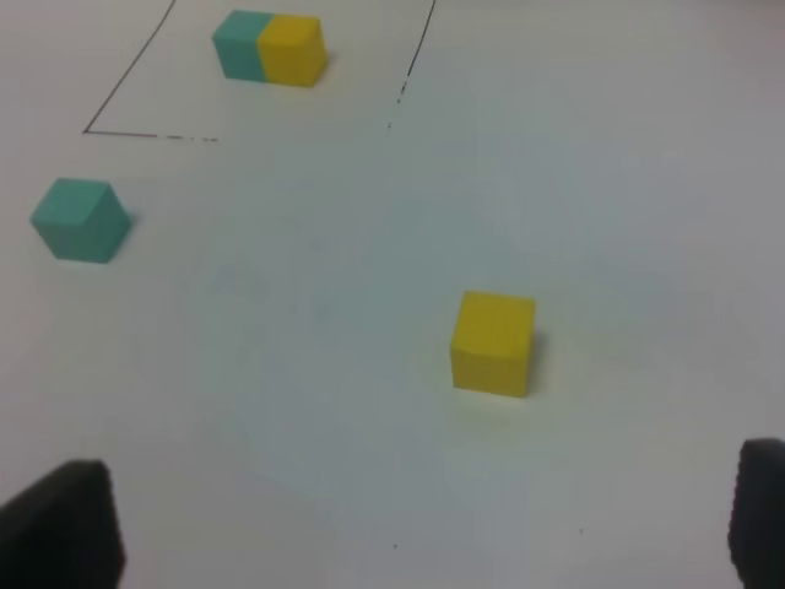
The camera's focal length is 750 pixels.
Along the gripper's pointing direction, the loose yellow cube at (492, 342) lies ahead of the fingertips by 0.245 meters.
From the end effector fingertips to the loose teal cube at (80, 220) it is 0.412 meters.
To center on the loose yellow cube at (492, 342), the arm must translate right.
